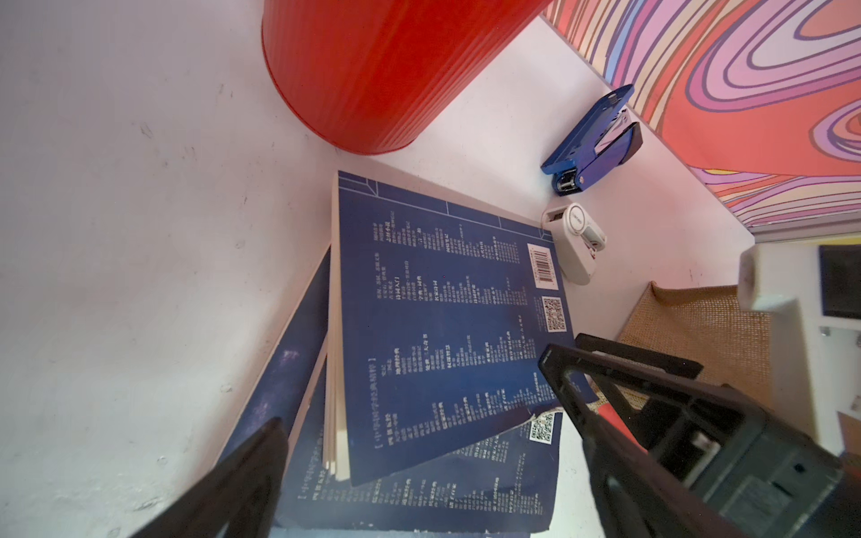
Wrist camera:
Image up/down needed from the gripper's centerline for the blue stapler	Up.
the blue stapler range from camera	301 mm.
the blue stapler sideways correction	173 mm to the right.
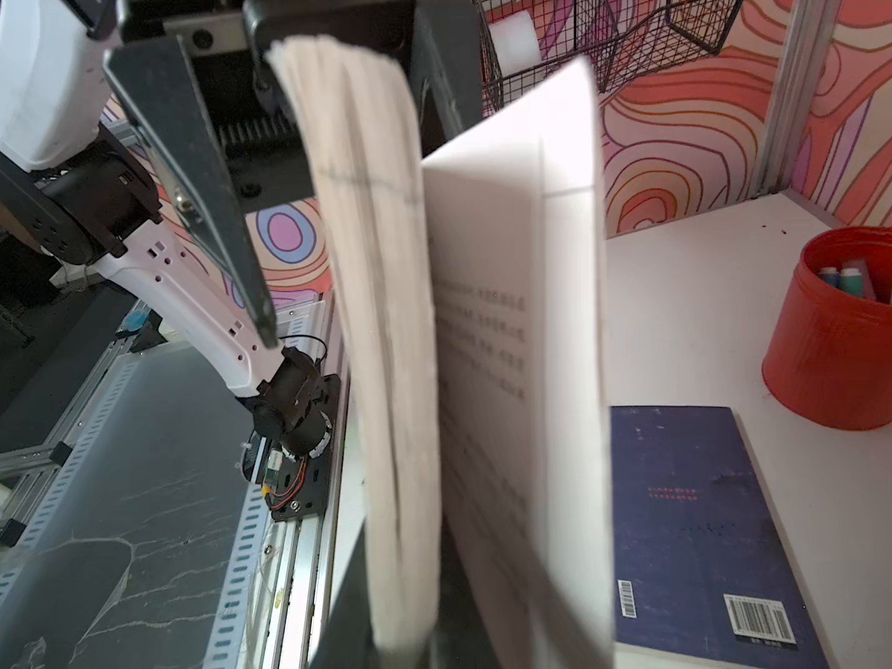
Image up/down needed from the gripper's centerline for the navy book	Down.
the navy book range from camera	343 mm.
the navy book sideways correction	246 mm to the right.
